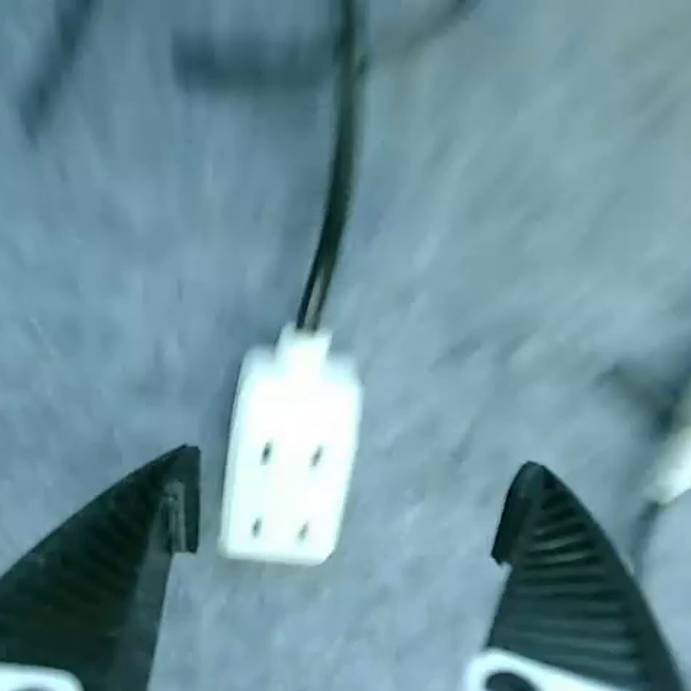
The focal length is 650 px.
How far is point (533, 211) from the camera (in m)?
0.158
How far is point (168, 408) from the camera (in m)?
0.181
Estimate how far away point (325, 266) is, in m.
0.149
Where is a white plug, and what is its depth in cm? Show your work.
Pixel: (298, 399)
Opposite edges: (230, 438), (354, 455)
Size in the image = √((354 − 230)² + (455 − 438)²) = 125 px
Actual size ≈ 3.1 cm
Distance = focal length × actual size ÷ size in the image = 650 × 3.1 ÷ 125 = 16.1 cm
